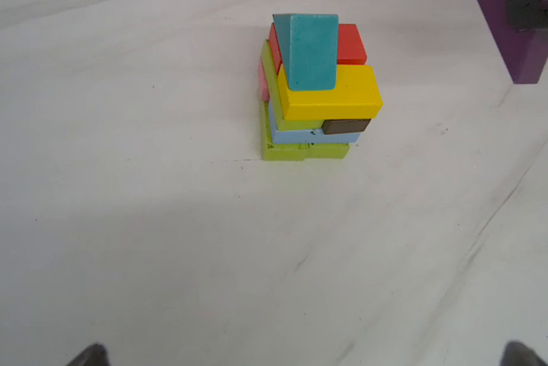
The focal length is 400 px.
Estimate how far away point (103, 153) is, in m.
0.25
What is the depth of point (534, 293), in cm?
27.3
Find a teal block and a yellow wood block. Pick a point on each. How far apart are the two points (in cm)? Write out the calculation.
Teal block: pixel (306, 32), depth ≈ 22.7 cm
Yellow wood block: pixel (354, 101), depth ≈ 24.2 cm
Offset in the image plane ≈ 4.6 cm
Depth offset = 24.2 - 22.7 = 1.5 cm
Total distance = sqrt(offset in the image plane^2 + depth offset^2) = sqrt(4.6^2 + 1.5^2) = 4.8 cm
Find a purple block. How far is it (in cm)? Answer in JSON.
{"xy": [522, 44], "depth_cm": 20.9}
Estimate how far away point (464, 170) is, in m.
0.31
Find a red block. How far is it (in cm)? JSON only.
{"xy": [349, 46], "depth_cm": 26.5}
